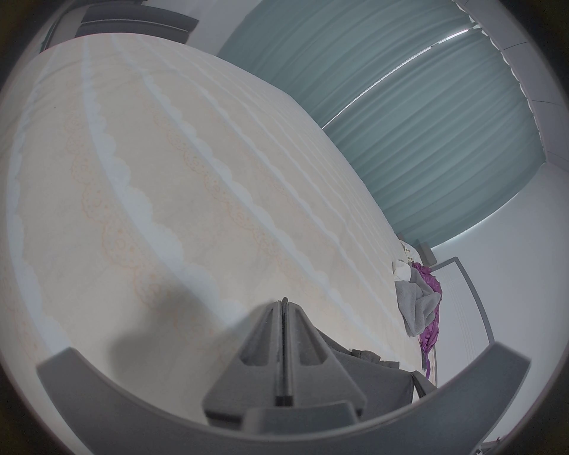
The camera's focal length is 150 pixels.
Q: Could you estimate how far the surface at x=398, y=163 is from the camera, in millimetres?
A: The surface at x=398, y=163 sits about 1118 mm away.
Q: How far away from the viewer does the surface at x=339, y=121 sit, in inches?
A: Maybe 45.3 in.
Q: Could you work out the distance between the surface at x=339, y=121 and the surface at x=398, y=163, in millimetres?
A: Roughly 641 mm.
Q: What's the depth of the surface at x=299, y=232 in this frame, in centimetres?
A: 15.8 cm from the camera.
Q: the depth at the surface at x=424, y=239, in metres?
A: It's roughly 1.334 m from the lens.
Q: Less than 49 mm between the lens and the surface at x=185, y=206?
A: no
